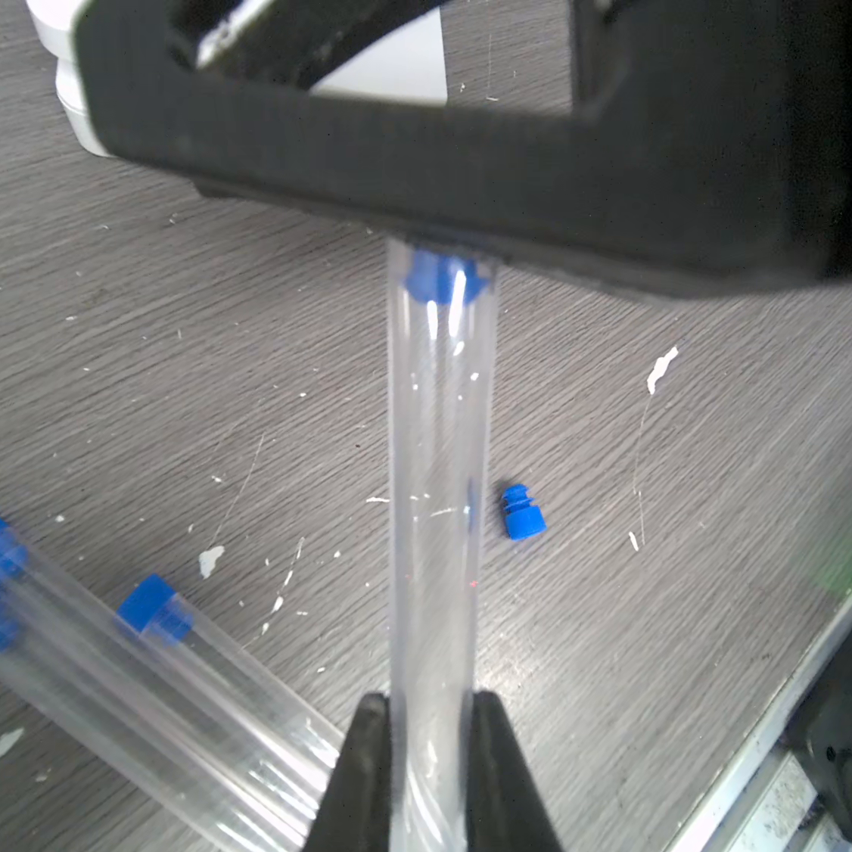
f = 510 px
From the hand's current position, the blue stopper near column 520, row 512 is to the right.
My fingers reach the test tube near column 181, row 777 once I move 75 millimeters to the left, 76 millimeters down and 37 millimeters forward.
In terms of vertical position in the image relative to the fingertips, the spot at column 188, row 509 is further up.
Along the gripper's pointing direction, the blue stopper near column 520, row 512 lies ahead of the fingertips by 117 millimeters.
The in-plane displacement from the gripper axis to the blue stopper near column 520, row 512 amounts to 45 millimeters to the right and 34 millimeters down.
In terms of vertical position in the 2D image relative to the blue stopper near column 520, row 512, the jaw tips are further down.
